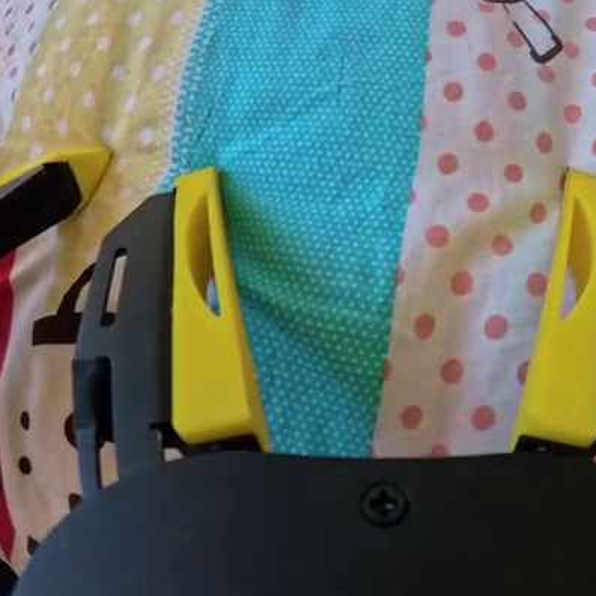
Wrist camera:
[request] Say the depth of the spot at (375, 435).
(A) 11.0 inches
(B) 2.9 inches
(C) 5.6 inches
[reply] (C) 5.6 inches
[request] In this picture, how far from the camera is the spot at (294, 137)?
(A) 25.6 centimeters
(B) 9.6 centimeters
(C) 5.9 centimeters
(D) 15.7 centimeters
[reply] (D) 15.7 centimeters
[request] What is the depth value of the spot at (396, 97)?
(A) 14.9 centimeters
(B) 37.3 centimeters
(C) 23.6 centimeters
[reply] (A) 14.9 centimeters
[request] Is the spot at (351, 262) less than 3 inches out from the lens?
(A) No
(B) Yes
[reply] (A) No
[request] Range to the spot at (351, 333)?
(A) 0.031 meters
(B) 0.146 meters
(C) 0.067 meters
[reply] (B) 0.146 meters
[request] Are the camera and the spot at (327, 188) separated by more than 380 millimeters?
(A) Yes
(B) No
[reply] (B) No
